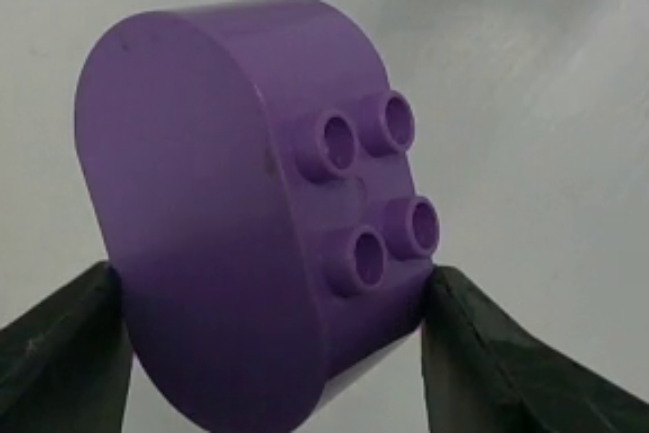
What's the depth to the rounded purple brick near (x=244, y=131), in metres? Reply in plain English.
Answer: Measured from the camera, the rounded purple brick near (x=244, y=131) is 0.117 m away.
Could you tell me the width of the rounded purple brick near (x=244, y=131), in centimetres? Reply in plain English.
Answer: The rounded purple brick near (x=244, y=131) measures 4.8 cm across.
